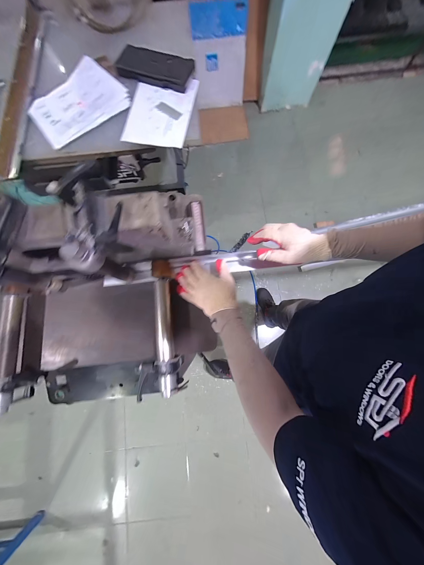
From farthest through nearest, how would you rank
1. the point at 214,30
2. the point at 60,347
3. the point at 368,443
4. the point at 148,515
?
the point at 214,30
the point at 148,515
the point at 60,347
the point at 368,443

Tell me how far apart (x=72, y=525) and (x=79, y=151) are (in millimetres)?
2125

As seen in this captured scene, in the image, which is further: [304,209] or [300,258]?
[304,209]

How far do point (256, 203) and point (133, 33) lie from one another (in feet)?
4.247

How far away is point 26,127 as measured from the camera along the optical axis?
26.08 inches

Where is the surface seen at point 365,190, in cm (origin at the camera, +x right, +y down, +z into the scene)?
(142.0, -85.2, 171.7)

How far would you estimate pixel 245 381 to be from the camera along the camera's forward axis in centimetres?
31.9

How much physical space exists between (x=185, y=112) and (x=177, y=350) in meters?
0.784

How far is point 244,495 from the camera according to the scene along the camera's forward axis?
3.998 ft

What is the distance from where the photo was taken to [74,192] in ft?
1.167

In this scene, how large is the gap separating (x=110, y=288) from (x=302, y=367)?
520mm

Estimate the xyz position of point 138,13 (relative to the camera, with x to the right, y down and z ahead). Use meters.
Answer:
(-0.309, -1.135, 0.783)

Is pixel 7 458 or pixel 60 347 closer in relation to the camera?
pixel 60 347

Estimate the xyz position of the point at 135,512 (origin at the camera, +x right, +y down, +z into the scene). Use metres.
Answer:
(-0.499, 1.507, 1.217)

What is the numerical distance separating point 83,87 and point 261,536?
9.197 ft

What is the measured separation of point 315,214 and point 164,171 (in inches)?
52.60

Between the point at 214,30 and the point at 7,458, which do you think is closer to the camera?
the point at 7,458

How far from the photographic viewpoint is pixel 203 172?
1.731m

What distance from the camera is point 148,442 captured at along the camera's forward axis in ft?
4.334

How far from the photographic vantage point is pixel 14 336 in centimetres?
47.2

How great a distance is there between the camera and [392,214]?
1513 millimetres

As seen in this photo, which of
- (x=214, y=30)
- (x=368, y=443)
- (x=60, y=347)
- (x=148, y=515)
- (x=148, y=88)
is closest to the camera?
(x=368, y=443)

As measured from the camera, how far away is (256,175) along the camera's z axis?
5.698 ft
